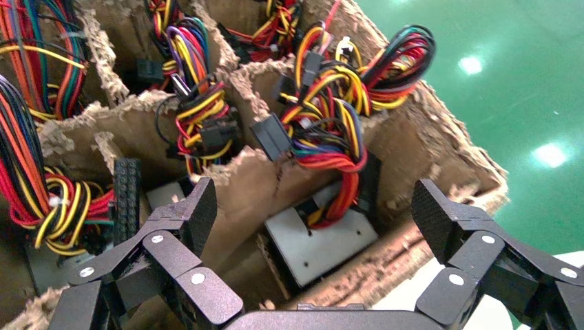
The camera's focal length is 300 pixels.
### Work out how far the surface at (x=379, y=218) is from the camera's viewpoint.
A: 14.9 cm B: 28.0 cm
B

### Find the real distance, not the image one, between the surface at (x=340, y=108) and the surface at (x=216, y=124).
A: 11.1 cm B: 15.6 cm C: 7.9 cm D: 5.6 cm
C

### distance the surface at (x=10, y=80) and the surface at (x=469, y=196)
A: 29.7 cm B: 52.2 cm
A

### Estimate depth: the surface at (x=340, y=108).
A: 36.2 cm B: 9.1 cm C: 18.2 cm D: 72.1 cm
C

### Any idea how far the surface at (x=300, y=21) is from the surface at (x=379, y=218)?
A: 37.2 cm B: 143.3 cm C: 73.0 cm D: 19.0 cm
D

### Which has the larger depth value, the surface at (x=300, y=21) or the surface at (x=216, y=124)?
A: the surface at (x=300, y=21) B: the surface at (x=216, y=124)
A

### Give the depth of the surface at (x=469, y=196) relative to the camera.
A: 5.1 cm B: 18.0 cm C: 9.6 cm D: 33.8 cm
B

### Depth estimate for the surface at (x=10, y=80), please.
A: 19.1 cm B: 9.6 cm
A

